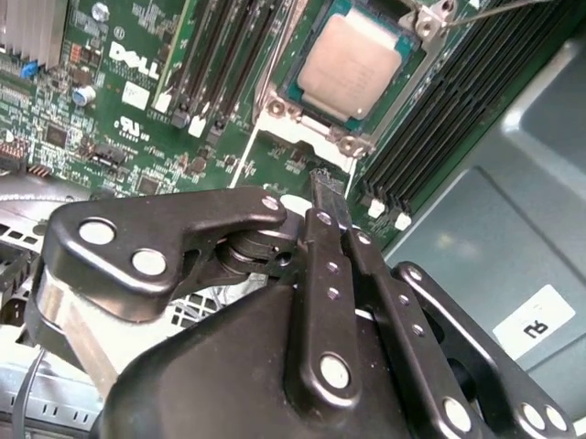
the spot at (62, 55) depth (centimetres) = 18.8
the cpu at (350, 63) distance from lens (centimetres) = 18.1
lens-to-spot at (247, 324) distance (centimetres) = 7.3
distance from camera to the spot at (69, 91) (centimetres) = 19.8
